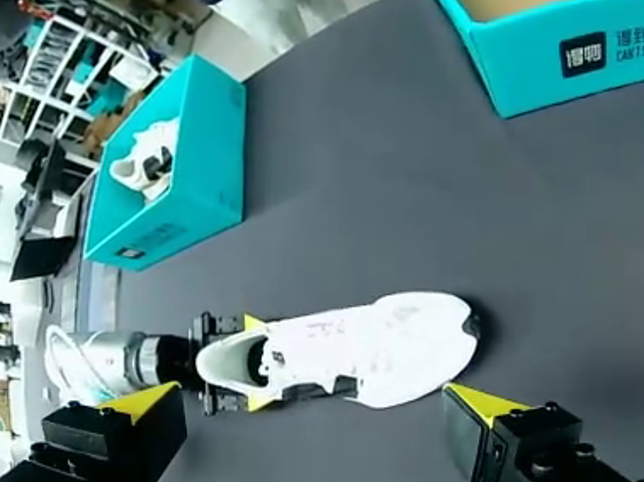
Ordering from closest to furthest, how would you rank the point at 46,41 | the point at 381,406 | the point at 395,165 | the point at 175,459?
the point at 381,406 < the point at 395,165 < the point at 175,459 < the point at 46,41

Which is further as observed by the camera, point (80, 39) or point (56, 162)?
point (56, 162)

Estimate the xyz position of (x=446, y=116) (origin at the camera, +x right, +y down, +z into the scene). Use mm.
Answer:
(148, -151, 392)

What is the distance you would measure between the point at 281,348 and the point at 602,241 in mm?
332

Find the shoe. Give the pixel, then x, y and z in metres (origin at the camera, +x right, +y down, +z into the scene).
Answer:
(372,350), at (0.044, 0.094, 0.294)

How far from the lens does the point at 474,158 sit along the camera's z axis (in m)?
0.360

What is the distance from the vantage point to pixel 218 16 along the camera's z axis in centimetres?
280.5

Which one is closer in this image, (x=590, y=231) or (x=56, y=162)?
(x=590, y=231)

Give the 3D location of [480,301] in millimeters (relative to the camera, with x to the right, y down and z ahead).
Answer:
(155, 58, 323)

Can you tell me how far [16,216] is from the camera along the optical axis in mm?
3078

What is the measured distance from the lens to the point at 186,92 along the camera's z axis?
514 mm

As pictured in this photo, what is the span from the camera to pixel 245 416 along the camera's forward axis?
0.455 meters

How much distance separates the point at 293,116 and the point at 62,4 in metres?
3.089

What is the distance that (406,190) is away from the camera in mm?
401

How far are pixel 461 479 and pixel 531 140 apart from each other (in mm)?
359

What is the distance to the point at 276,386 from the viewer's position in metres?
0.329

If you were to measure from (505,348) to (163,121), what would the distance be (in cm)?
74.4

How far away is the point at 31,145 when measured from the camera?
3245 millimetres
